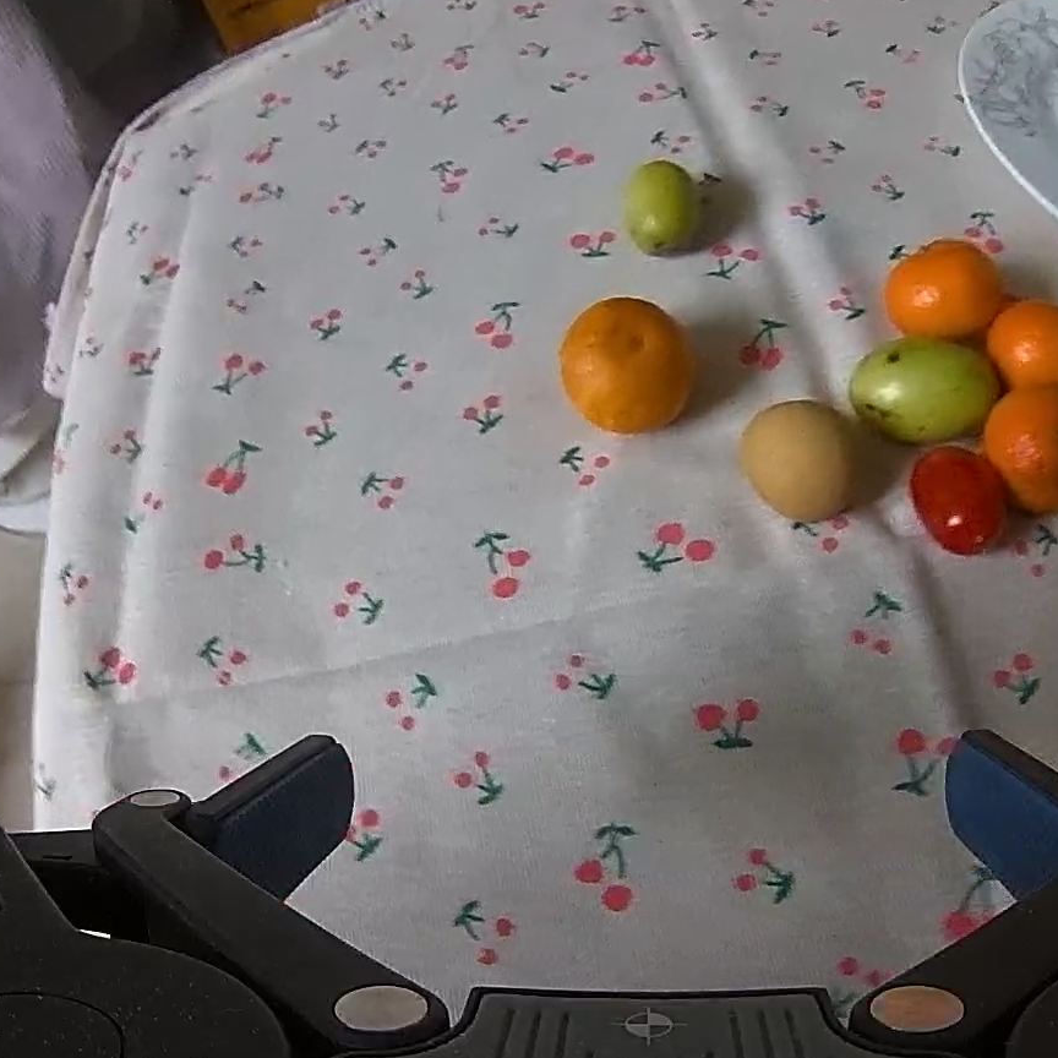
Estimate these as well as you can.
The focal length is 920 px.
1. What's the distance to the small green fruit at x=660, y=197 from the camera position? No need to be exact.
0.26 meters
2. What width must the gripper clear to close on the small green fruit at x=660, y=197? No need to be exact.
0.02 meters
